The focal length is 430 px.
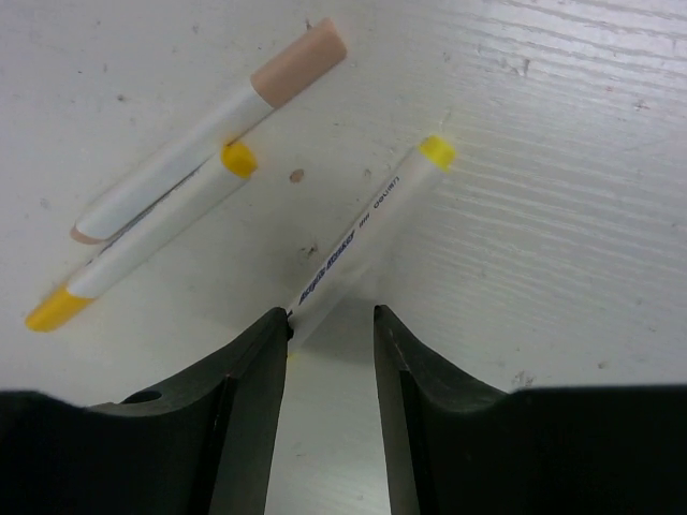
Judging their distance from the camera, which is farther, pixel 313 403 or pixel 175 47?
pixel 313 403

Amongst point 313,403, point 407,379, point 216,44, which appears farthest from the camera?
point 313,403

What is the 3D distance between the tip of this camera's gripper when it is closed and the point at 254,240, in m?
0.039

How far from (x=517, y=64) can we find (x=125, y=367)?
189 millimetres

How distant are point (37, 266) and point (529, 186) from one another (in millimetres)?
195

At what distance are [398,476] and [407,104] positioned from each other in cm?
10.5

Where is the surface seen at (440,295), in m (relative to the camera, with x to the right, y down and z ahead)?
(0.033, 0.012, 0.147)

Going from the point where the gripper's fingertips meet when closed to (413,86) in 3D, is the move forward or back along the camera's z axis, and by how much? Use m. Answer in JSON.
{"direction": "back", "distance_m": 0.018}

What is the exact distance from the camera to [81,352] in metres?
0.185

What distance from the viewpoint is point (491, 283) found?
14.3cm

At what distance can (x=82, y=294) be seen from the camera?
0.171 meters

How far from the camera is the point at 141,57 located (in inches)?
5.70

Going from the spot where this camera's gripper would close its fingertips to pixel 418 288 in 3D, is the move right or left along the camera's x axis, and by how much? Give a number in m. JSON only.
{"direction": "right", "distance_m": 0.030}

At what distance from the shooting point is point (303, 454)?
0.581 ft

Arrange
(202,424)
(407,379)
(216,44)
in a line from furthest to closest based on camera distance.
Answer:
(216,44) > (407,379) > (202,424)

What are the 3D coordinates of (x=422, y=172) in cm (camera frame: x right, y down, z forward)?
(2.4, -2.8, 13.5)

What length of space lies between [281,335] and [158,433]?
0.264 feet

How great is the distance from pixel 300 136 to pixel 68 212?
101 mm

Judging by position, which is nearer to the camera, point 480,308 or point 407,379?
point 407,379

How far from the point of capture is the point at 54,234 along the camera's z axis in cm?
17.1

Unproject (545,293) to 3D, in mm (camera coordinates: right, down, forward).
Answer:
(67, 11, 141)

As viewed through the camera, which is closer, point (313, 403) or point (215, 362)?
point (215, 362)

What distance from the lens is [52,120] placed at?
15.8 centimetres

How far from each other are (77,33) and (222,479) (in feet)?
0.516

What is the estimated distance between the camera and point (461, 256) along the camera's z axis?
143 millimetres

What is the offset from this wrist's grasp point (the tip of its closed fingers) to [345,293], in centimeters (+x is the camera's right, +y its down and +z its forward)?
(0.5, -0.7, 0.4)

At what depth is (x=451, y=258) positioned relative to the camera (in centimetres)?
14.3
